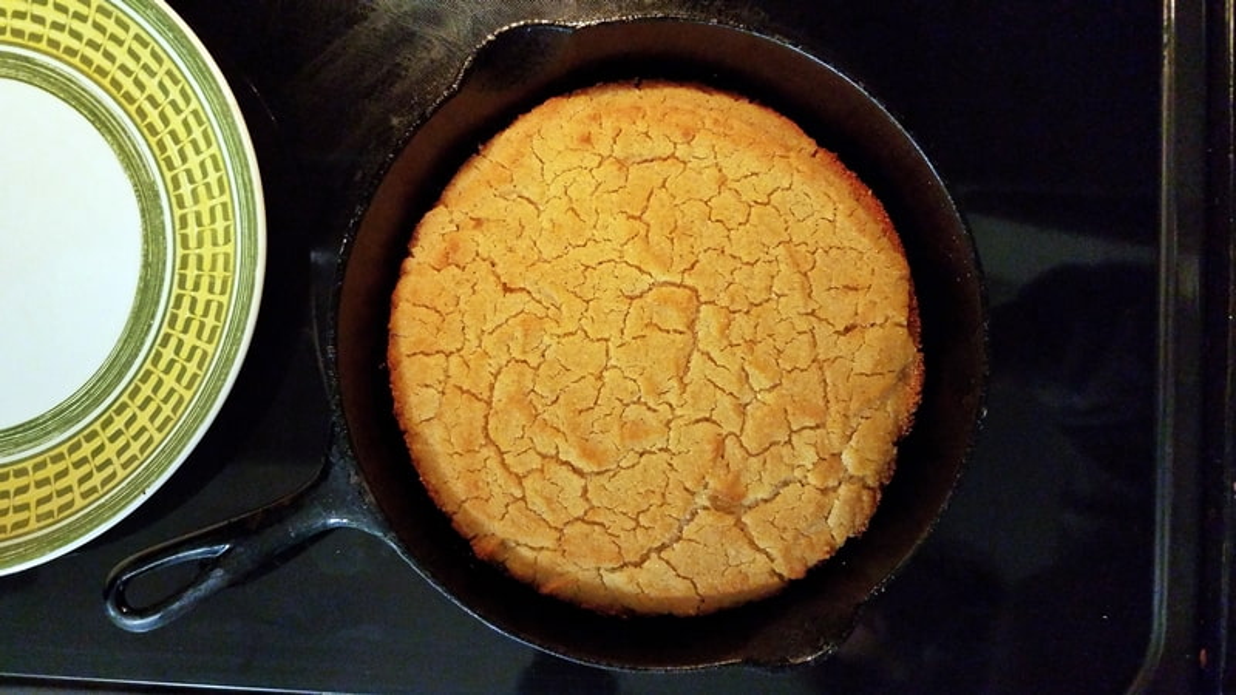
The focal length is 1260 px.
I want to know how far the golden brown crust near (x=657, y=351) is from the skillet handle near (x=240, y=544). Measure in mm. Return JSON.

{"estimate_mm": 197}

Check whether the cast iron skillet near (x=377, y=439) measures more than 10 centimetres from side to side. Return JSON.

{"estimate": true}

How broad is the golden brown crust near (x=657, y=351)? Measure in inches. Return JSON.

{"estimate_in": 9.1}

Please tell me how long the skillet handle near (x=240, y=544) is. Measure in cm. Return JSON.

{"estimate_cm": 12.1}

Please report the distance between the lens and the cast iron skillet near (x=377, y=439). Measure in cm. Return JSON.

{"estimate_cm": 54.8}

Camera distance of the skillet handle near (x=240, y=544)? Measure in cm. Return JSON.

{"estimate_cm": 54.0}

